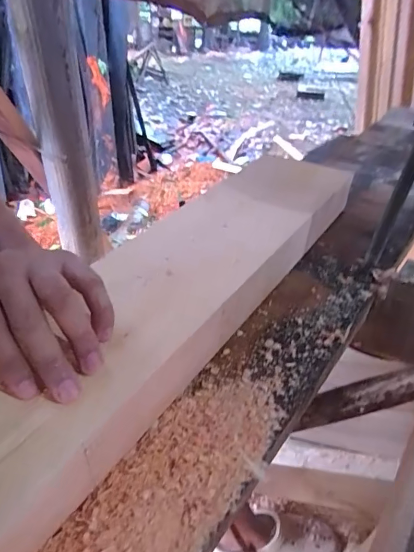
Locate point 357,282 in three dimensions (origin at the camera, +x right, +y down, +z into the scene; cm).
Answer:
(15.7, 1.6, 42.7)

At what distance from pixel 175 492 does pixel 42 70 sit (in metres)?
0.657

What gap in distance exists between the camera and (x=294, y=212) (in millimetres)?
429

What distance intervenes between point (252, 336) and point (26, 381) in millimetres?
205

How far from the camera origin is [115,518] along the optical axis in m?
0.203

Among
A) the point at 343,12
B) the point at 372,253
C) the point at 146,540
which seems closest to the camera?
the point at 146,540

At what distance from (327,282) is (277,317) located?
8.4cm

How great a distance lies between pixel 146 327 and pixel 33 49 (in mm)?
552

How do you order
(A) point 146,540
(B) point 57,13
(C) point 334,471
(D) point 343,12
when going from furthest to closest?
(D) point 343,12 → (C) point 334,471 → (B) point 57,13 → (A) point 146,540

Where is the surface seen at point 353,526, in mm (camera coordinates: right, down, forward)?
(305, 536, 762)

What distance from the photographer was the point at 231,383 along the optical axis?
0.311 metres

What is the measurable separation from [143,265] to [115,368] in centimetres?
12.4

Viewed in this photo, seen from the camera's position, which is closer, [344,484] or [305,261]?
[305,261]

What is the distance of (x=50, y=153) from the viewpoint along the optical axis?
693 mm

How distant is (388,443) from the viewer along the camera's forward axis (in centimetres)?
63.7

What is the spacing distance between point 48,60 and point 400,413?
2.521 feet

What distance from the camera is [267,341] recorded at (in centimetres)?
35.1

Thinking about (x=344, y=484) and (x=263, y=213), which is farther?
(x=344, y=484)

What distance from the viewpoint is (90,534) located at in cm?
19.2

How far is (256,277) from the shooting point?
0.341 meters

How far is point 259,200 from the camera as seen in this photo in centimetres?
45.6

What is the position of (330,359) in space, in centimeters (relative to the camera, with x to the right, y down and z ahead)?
(10.6, 7.9, 34.0)

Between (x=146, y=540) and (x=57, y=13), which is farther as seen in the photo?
(x=57, y=13)
